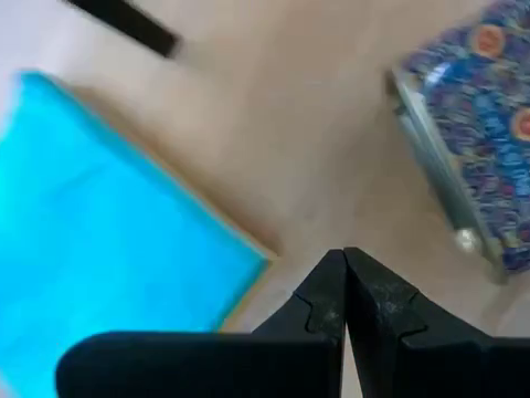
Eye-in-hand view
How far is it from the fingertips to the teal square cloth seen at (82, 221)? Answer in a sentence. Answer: The Euclidean distance from the gripper fingertips to the teal square cloth seen at (82, 221) is 10.8 centimeters.
